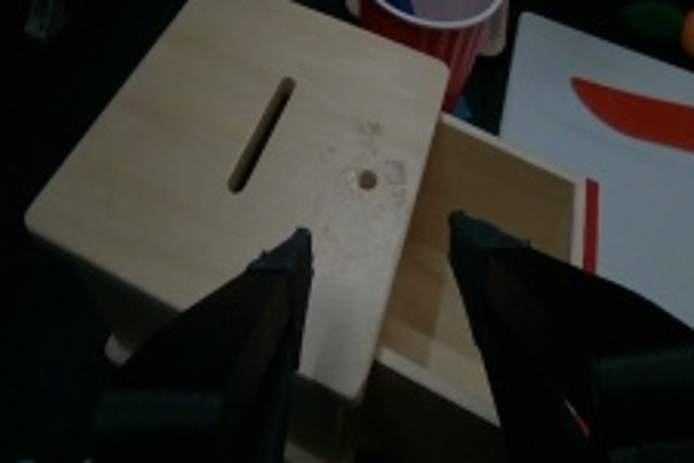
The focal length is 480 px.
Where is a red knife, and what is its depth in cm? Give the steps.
Pixel: (683, 125)
Edge pixels: (656, 139), (665, 100)
Apparent size = √((665 − 656)² + (139 − 100)²) = 40 px
True size ≈ 3.3 cm
Depth = focal length × true size ÷ apparent size = 480 × 3.3 ÷ 40 = 39.6 cm
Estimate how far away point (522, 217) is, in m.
0.245
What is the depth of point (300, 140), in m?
0.207
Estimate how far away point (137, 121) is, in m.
0.204
